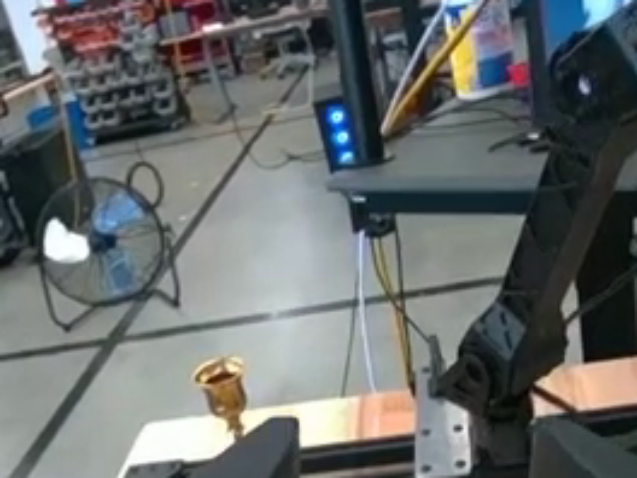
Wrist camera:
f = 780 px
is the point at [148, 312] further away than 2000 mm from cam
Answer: yes
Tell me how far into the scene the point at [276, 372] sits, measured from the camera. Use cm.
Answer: around 271.3 cm
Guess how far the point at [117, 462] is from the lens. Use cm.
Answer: around 242.9 cm
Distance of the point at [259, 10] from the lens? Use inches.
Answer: around 198.6 in
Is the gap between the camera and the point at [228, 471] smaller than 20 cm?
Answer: yes
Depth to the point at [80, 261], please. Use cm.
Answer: around 355.1 cm
